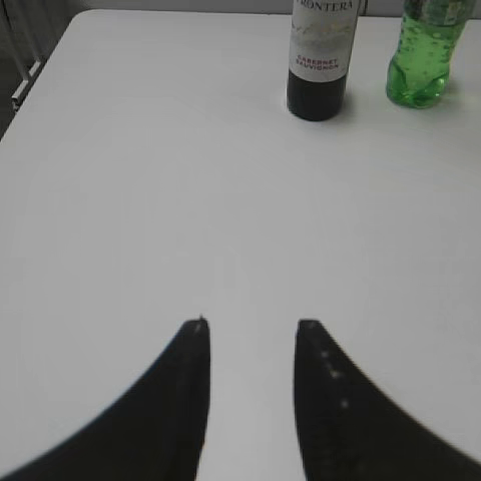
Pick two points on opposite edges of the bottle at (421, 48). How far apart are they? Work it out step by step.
Real size ≈ 5.5 cm
Edge pixels: (398, 43), (451, 56)
Size in the image = sqrt((451 - 398)^2 + (56 - 43)^2) = 55 px
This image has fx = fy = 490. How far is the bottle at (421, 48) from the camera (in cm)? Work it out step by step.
Distance from the camera = focal length * real size / size in the image = 490 * 5.5 / 55 = 49.0 cm
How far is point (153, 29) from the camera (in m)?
0.688
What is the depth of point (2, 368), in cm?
37.3
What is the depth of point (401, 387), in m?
0.353
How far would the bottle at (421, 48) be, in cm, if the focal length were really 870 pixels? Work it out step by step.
Distance from the camera = focal length * real size / size in the image = 870 * 5.5 / 55 = 87.0 cm
